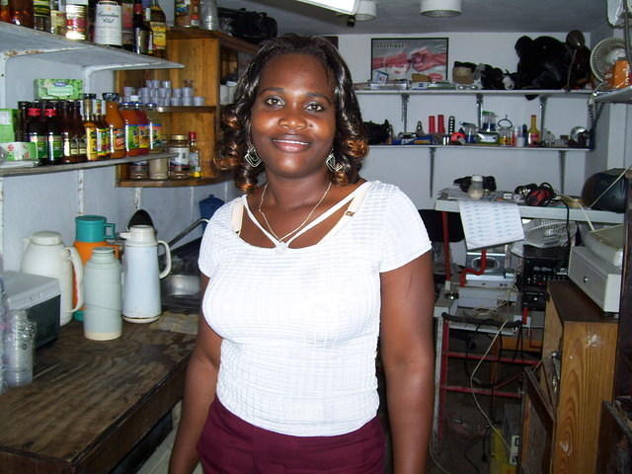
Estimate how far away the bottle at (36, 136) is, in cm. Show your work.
Edges: (32, 102), (40, 164)
Actual size ≈ 16.8 cm
Size in pixels = √((40 − 32)² + (164 − 102)²) = 63 px
Focal length ≈ 660 px
Depth = focal length × actual size ÷ size in pixels = 660 × 16.8 ÷ 63 = 176.0 cm
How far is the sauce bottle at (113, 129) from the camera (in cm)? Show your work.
Edges: (111, 92), (119, 158)
Actual size ≈ 18.9 cm
Size in pixels = √((119 − 111)² + (158 − 92)²) = 66 px
Depth = focal length × actual size ÷ size in pixels = 660 × 18.9 ÷ 66 = 189.0 cm
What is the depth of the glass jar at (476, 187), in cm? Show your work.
Edges: (477, 174), (475, 200)
Actual size ≈ 11.9 cm
Size in pixels = √((477 − 475)² + (200 − 174)²) = 26 px
Depth = focal length × actual size ÷ size in pixels = 660 × 11.9 ÷ 26 = 302.1 cm
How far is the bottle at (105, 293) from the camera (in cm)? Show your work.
Edges: (103, 246), (102, 341)
Actual size ≈ 27.3 cm
Size in pixels = √((103 − 102)² + (341 − 246)²) = 95 px
Depth = focal length × actual size ÷ size in pixels = 660 × 27.3 ÷ 95 = 189.7 cm
